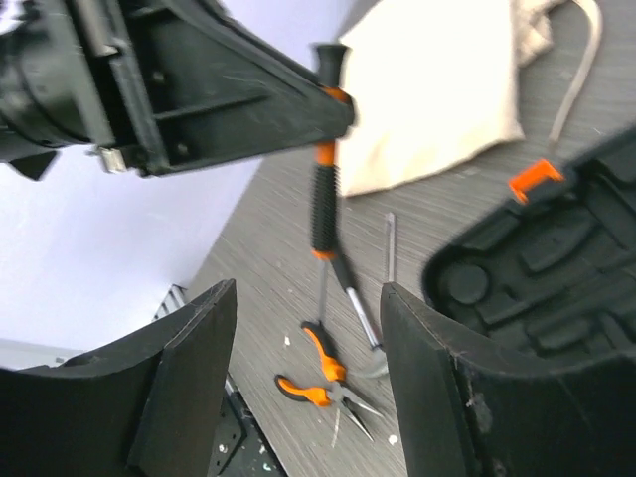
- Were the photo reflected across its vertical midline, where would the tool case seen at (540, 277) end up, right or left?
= left
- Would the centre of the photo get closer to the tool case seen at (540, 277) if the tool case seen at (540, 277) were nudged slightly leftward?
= yes
